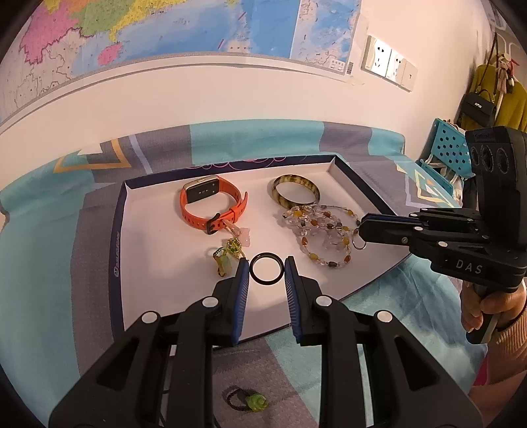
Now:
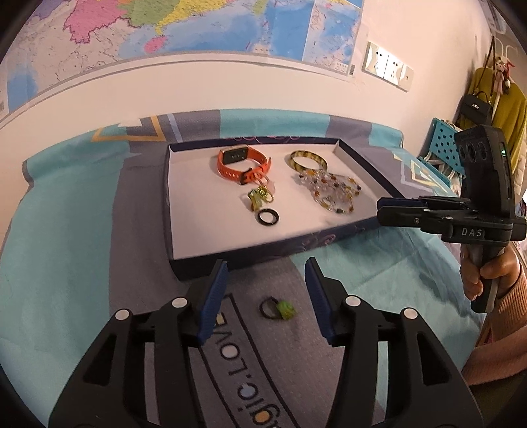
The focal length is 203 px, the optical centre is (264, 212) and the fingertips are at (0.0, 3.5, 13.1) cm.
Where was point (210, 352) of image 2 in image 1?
out of view
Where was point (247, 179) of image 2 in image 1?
[216, 227]
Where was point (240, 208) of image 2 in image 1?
[204, 272]
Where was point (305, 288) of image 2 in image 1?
[282, 373]
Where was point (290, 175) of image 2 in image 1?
[272, 213]
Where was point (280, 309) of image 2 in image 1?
[249, 405]
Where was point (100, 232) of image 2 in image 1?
[61, 293]
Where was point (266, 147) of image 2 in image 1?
[244, 174]
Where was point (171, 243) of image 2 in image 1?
[121, 318]
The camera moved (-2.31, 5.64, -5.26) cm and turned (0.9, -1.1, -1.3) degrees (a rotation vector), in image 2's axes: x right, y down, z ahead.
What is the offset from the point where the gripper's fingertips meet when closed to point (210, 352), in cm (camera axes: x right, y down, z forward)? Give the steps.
Same point in image 1: out of view, so can't triangulate
Depth ≈ 11.3 cm
Right of the camera ≈ -3.8 cm
Down from the camera ≈ 9.8 cm
Offset = (right, down, depth) - fingertips = (-3.8, 9.8, 11.3) - (0.0, 3.5, 13.1) = (-3.8, 6.3, -1.8) cm
If I closed now, would that point be between the fingertips? no
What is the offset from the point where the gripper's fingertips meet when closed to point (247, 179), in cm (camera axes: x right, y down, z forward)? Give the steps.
Same point in image 1: (216, 227)
Lens distortion: small
With the camera's turn undone = (216, 227) rotated by (-0.9, 1.1, 1.3) degrees = (220, 229)
Disparity in y = 229 - 179 = 50 px
Pixels from centre = 229 - 212 = 17 px
Depth = (focal length * move down - pixels from centre * move ahead) / disparity = (203 * 5.64 - 17 * (-5.26)) / 50 = (1144.92 - (-89.42)) / 50 = 1234.34 / 50 = 24.7 cm
Right of the camera = (x - centre x) * depth / focal length = (247 - 264) * 24.7 / 203 = -2.1 cm
Down from the camera = (y - centre y) * depth / focal length = (179 - 212) * 24.7 / 203 = -4.0 cm
Offset = (right, down, depth) - fingertips = (-2.1, -4.0, 24.7) - (0.0, 3.5, 13.1) = (-2.1, -7.5, 11.6) cm
If I closed now, would that point be between the fingertips? no
